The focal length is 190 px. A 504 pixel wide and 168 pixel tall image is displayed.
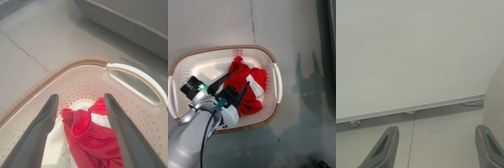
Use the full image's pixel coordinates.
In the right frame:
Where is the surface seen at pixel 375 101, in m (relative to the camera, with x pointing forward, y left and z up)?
(0.674, 0.157, -0.063)

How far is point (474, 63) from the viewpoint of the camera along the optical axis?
60.0 centimetres

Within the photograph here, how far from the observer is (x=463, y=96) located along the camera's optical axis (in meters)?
0.67

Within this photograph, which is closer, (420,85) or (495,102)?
(495,102)

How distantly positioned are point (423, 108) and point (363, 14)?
0.36 metres

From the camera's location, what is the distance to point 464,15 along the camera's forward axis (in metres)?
0.52

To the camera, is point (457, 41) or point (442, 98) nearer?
point (457, 41)

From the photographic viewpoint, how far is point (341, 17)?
526mm

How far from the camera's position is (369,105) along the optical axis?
68.5 cm

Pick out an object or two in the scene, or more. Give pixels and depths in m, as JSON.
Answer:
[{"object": "white partition panel", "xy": [380, 38], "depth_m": 0.557}]

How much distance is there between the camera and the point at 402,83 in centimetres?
63.7

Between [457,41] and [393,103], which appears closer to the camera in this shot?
[457,41]

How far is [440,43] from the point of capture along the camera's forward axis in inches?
22.28

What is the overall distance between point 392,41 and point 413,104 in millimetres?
237

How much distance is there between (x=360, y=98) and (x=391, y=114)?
0.16m

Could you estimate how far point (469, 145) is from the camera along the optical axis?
54.4cm

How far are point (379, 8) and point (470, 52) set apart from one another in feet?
0.94

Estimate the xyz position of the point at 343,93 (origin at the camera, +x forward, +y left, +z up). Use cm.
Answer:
(65.5, 26.0, -3.2)
